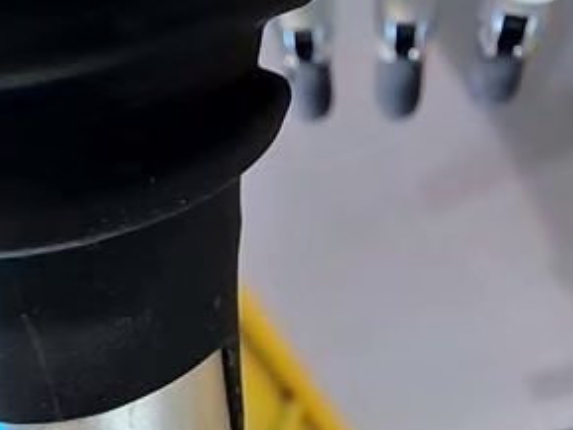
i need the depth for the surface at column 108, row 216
Roughly 6.9 cm.
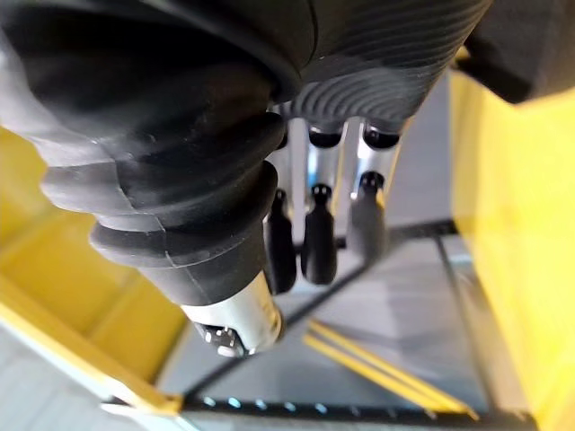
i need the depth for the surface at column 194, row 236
Roughly 7.2 cm.
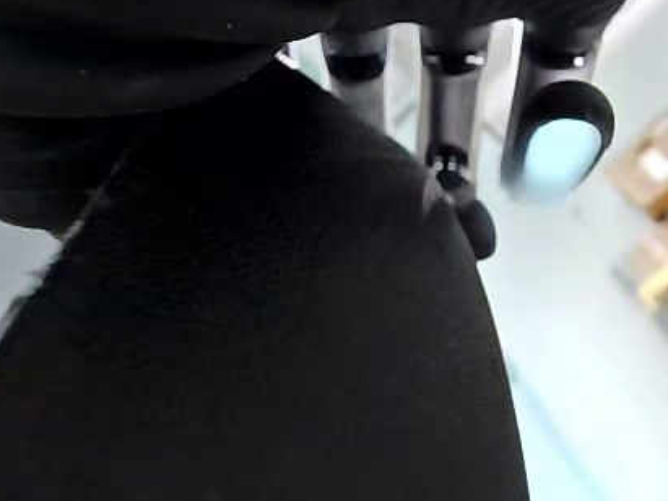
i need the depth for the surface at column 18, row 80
Roughly 5.7 cm.
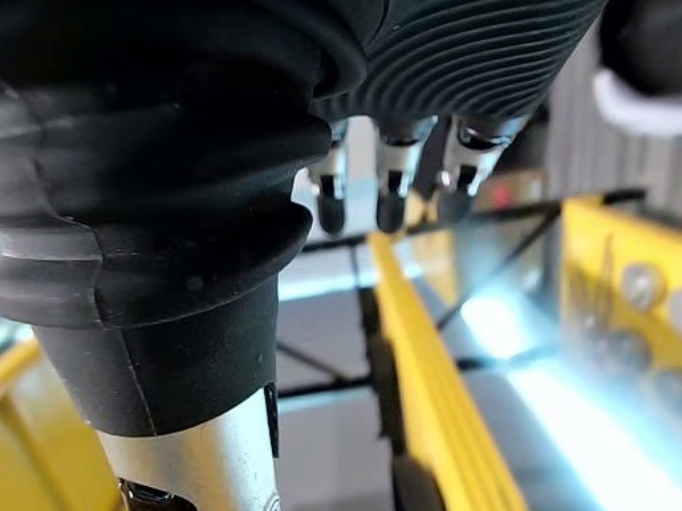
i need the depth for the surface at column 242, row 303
Roughly 7.7 cm.
